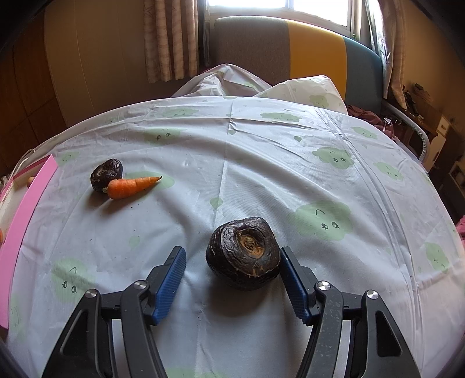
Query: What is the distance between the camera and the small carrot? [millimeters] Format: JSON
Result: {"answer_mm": 155}
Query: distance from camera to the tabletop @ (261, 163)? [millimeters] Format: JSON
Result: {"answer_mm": 187}
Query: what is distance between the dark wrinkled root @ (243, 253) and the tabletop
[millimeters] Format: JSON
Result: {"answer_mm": 117}
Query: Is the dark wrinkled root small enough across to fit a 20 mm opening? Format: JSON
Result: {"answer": false}
